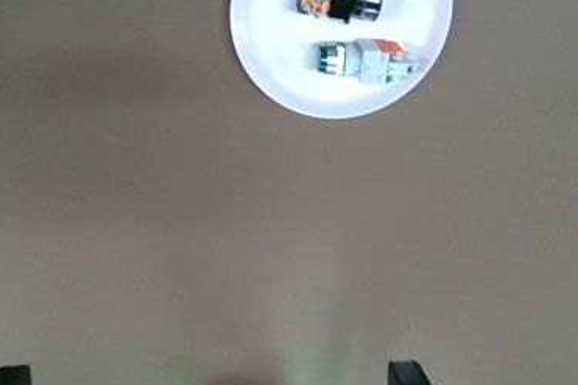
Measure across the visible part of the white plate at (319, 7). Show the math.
Actual span ~ 18.4 cm
Endpoints: (231, 7), (451, 7)
Span in pixels = 451 - 231 = 220 px
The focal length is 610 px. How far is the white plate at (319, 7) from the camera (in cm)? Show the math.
Depth = focal length * actual span / span in pixels = 610 * 18.4 / 220 = 51.0 cm
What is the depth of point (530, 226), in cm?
61.8
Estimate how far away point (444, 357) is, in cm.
69.9
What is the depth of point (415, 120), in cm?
56.3
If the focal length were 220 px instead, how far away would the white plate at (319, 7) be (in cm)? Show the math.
Depth = focal length * actual span / span in pixels = 220 * 18.4 / 220 = 18.4 cm
